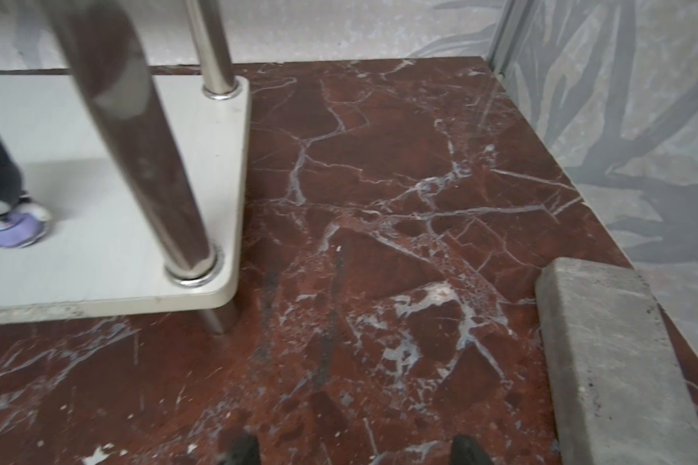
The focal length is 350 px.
(1) How far past the fingertips, in the pointing direction, is the grey block at [628, 396]?
Solution: The forward offset of the grey block at [628, 396] from the gripper's fingertips along the gripper's axis is 8.0cm.
(2) How much left-right adjustment before the fingers are lined up with the grey block at [628, 396]?
Solution: Seen from the wrist camera, the grey block at [628, 396] is offset from the fingertips by 16.2cm to the right.
